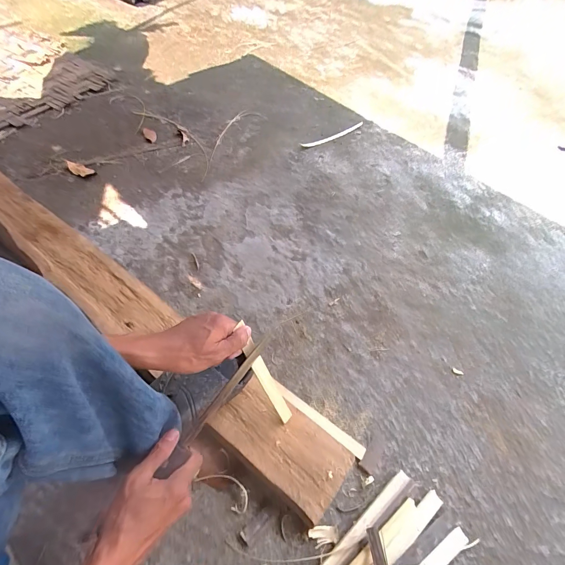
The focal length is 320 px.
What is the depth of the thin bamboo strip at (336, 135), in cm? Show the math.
Edges: (302, 147), (362, 125)
Physical span across the line of sight ≈ 22.7 cm
Span in the image = √((362 - 302)² + (147 - 125)²) = 64 px
Distance = focal length · physical span / span in the image = 320 · 22.7 / 64 = 113.5 cm
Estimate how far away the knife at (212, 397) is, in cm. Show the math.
Edges: (270, 332), (159, 478)
Physical span across the line of sight ≈ 24.1 cm
Span in the image = √((270 - 159)² + (478 - 332)²) = 183 px
Distance = focal length · physical span / span in the image = 320 · 24.1 / 183 = 42.1 cm
